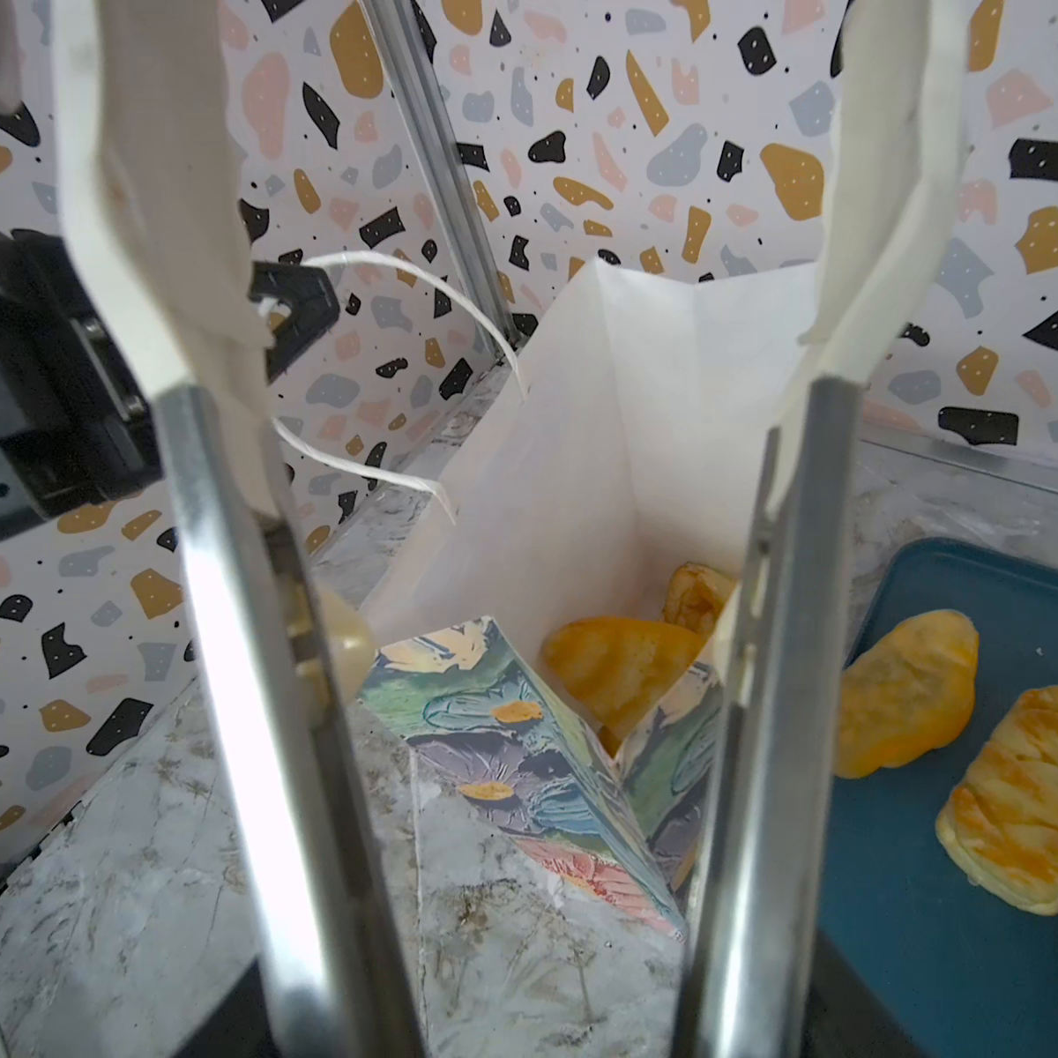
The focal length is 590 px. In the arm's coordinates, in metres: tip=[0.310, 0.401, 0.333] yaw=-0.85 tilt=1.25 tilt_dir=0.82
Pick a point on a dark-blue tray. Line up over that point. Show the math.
Dark-blue tray: pixel (968, 967)
Where the gripper would land: (696, 1048)
Gap right in the picture ≈ 0.141 m
Gap up in the picture ≈ 0.025 m
Picture right, in the arm's axes = (cos(yaw), sin(yaw)) = (cos(-0.85), sin(-0.85)) = (0.660, -0.751)
Picture up, in the arm's axes = (-sin(yaw), cos(yaw)) = (0.751, 0.660)
Move = gap right × picture right + gap up × picture up = 0.141 × (0.660, -0.751) + 0.025 × (0.751, 0.660) = (0.112, -0.089) m
Goal = tip + move = (0.310, 0.401) + (0.112, -0.089) = (0.422, 0.312) m
Length of the move = √(0.112² + (-0.089)²) = 0.143 m
Lined up before the move (within 0.02 m)? 0.143 ≥ 0.02, so no
